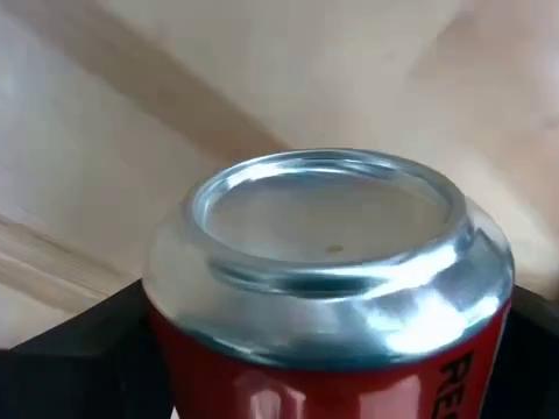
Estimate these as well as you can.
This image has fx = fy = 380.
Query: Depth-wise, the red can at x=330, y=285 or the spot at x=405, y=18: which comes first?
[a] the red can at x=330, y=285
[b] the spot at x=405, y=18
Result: [a]
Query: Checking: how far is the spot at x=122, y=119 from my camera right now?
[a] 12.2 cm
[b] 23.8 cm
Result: [a]
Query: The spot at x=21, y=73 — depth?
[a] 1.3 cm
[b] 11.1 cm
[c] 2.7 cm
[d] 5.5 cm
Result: [b]
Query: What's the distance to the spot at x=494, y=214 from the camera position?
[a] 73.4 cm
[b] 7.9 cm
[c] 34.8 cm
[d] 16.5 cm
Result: [d]
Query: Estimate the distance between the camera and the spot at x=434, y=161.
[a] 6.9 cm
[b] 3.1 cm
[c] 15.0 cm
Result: [c]
